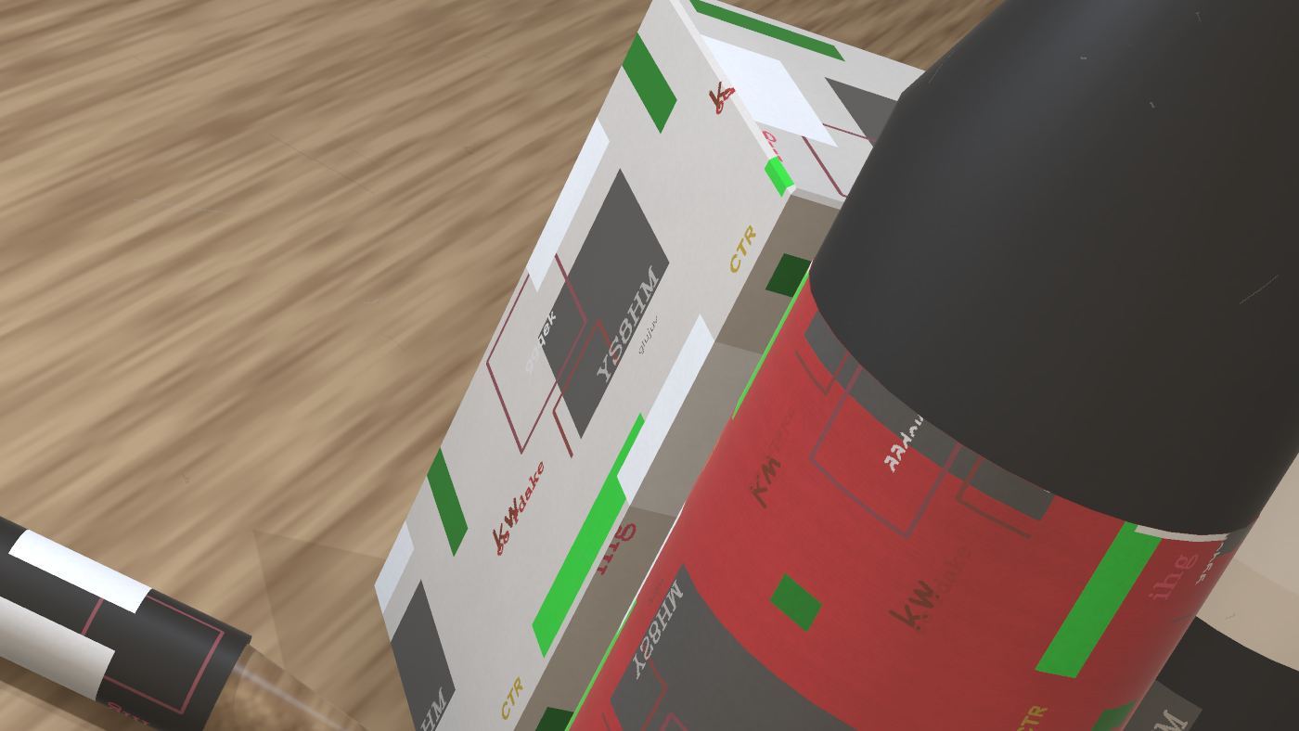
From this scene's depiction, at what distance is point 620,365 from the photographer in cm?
37.1

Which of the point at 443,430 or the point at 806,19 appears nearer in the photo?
the point at 443,430

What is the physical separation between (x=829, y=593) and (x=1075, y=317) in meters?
0.044

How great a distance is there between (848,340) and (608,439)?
7.8cm

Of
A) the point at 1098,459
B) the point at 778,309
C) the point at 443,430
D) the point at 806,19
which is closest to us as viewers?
the point at 1098,459

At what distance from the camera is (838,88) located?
38.2cm

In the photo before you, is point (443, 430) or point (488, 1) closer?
point (443, 430)

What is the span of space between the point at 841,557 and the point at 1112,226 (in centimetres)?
4.9

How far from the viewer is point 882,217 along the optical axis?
0.295m

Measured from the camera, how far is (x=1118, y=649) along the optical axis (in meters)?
0.301

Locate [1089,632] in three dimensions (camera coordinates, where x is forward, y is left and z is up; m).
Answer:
(0.297, -0.049, -0.030)

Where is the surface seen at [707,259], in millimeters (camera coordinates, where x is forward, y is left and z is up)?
(355, -8, 14)

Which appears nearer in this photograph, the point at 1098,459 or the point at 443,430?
the point at 1098,459

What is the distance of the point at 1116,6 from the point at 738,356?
0.086 meters

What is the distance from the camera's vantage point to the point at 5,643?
37.0cm

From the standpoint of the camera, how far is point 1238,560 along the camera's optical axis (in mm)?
386

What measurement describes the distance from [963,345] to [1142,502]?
26 mm

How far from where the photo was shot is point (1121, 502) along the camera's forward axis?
28.8 centimetres

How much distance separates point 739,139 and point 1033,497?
0.280 ft

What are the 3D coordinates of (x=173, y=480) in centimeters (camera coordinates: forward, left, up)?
(43.8, 7.8, -1.9)

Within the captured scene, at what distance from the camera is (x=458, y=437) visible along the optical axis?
16.46 inches

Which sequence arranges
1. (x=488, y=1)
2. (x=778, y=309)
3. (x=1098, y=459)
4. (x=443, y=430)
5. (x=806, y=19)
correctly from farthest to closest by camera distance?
(x=806, y=19)
(x=488, y=1)
(x=443, y=430)
(x=778, y=309)
(x=1098, y=459)

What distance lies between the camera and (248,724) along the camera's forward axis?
0.372 meters
